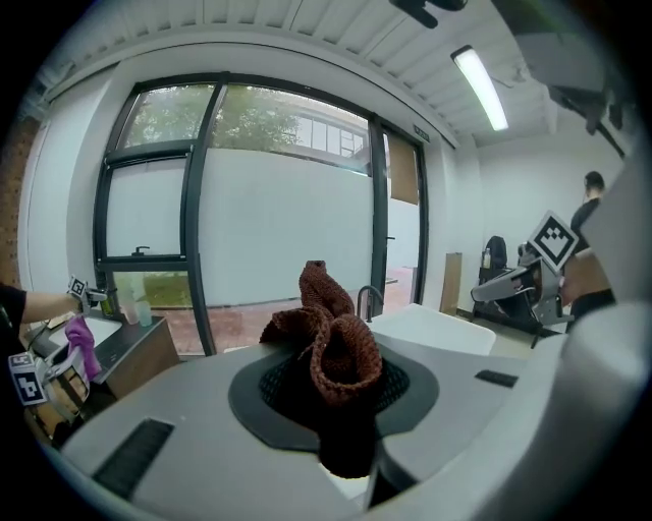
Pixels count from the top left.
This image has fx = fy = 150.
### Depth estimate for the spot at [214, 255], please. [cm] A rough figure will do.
96 centimetres.

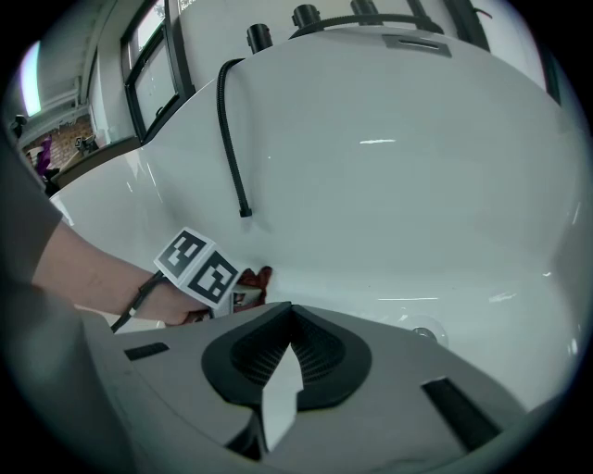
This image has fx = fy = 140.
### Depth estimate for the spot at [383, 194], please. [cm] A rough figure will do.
18 centimetres.

